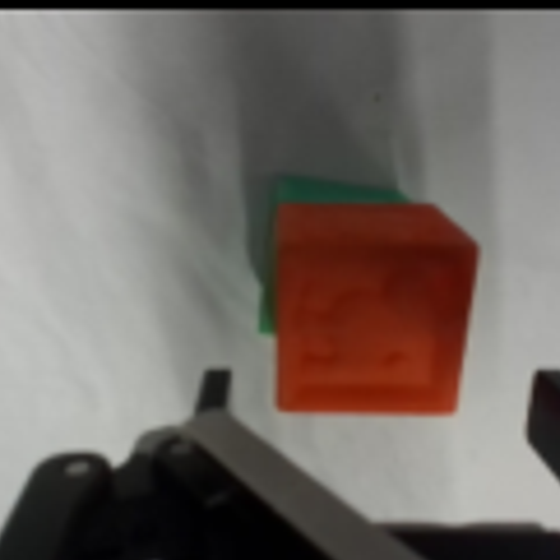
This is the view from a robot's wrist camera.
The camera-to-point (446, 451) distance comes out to three hundred two millimetres.
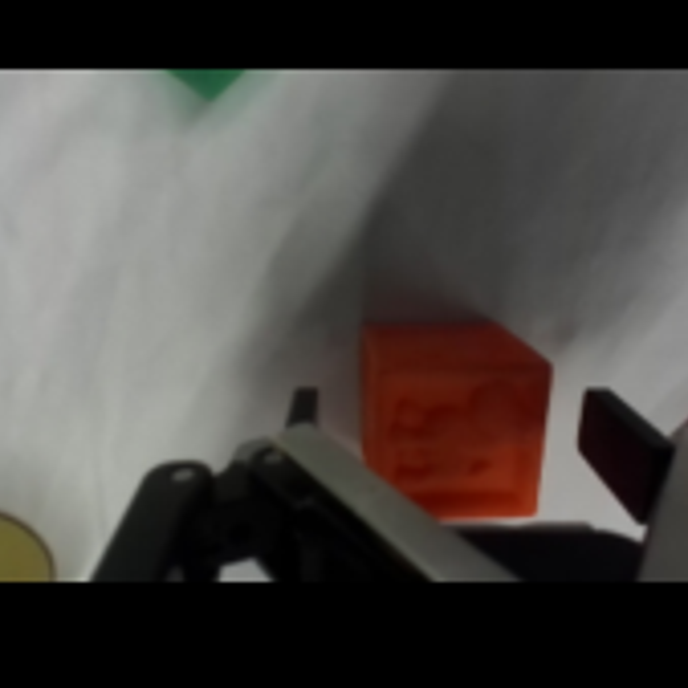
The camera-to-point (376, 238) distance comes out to one hundred ninety-one millimetres.
